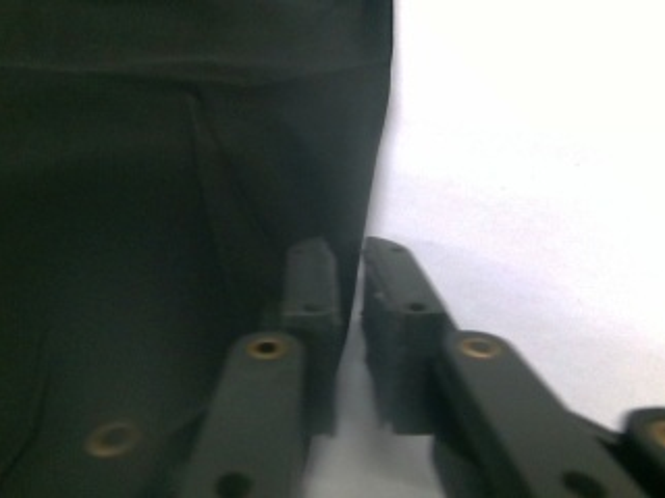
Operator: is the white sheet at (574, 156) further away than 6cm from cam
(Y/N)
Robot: Y
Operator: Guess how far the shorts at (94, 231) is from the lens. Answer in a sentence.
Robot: It's roughly 11.7cm from the lens.
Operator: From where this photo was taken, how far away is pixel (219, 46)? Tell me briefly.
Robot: 16.1cm or so.
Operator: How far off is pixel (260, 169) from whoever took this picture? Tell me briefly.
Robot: Approximately 12.6cm.
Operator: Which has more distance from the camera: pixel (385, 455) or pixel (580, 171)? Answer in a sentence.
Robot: Pixel (580, 171) is more distant.
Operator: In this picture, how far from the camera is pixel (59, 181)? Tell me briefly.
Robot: 12.8cm from the camera.
